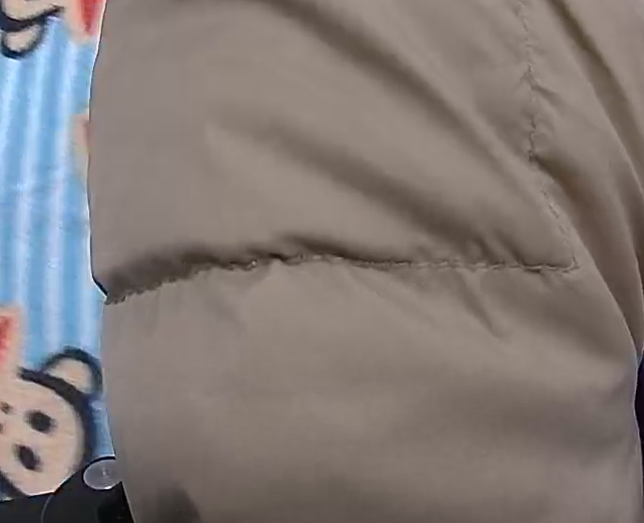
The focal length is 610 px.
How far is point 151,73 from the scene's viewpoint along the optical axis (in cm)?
9.3

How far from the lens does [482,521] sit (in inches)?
2.74

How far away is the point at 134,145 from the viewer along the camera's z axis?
0.093 m

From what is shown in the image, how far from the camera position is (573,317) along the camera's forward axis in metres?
0.080

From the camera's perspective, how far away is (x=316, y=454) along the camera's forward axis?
0.229ft

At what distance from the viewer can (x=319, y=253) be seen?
0.260 feet

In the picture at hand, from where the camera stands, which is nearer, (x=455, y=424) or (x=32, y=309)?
(x=455, y=424)

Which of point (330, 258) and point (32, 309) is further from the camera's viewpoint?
point (32, 309)

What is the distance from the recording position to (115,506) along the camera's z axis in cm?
8.2

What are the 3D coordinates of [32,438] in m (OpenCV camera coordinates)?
(-0.114, 0.069, 0.212)

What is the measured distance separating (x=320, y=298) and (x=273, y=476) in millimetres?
23

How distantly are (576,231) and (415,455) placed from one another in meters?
0.040

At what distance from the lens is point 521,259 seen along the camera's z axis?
0.079 meters

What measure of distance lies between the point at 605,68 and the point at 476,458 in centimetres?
6.3

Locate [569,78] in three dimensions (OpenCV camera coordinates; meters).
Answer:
(0.037, -0.028, 0.085)

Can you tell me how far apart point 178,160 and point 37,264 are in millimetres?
176

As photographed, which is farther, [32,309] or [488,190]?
[32,309]

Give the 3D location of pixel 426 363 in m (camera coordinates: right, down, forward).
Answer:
(0.012, 0.013, 0.073)

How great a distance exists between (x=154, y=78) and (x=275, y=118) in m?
0.025

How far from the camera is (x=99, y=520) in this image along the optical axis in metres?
0.076

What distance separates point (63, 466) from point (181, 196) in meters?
0.174
